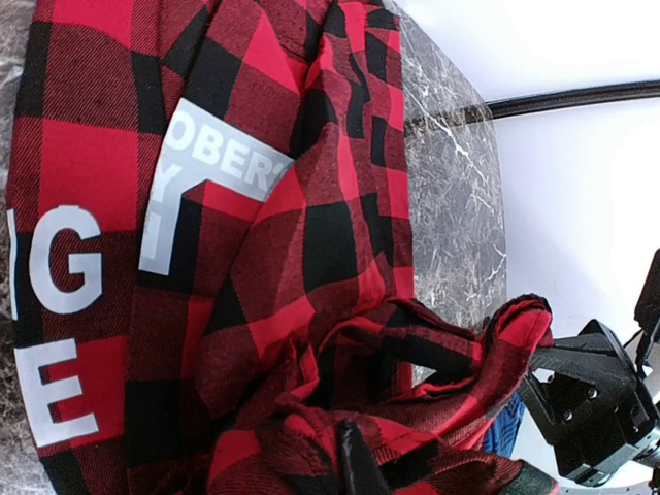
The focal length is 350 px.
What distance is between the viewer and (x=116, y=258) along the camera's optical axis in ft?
0.368

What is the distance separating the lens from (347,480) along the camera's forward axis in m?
0.064

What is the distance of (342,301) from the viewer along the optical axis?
17.9 centimetres

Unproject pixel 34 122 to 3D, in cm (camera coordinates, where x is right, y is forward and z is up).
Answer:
(-9.2, 8.3, 4.1)

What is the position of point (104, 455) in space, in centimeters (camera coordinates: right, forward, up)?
(-8.0, 9.9, -7.7)

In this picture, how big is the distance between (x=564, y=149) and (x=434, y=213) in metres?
0.514

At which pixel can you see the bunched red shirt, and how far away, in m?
(259, 259), 0.138 m

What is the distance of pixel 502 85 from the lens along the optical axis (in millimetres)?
581

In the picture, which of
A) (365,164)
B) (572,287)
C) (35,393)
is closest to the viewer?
(35,393)

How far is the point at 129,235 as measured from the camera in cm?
11.6

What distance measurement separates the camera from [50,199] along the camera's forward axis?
0.091 meters

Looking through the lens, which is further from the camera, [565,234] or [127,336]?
[565,234]

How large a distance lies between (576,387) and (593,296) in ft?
1.904

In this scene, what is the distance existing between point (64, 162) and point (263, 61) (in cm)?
10.5

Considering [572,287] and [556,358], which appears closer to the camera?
[556,358]

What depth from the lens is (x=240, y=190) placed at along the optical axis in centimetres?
15.5

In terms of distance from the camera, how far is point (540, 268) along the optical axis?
652mm

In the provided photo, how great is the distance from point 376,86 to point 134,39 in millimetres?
186
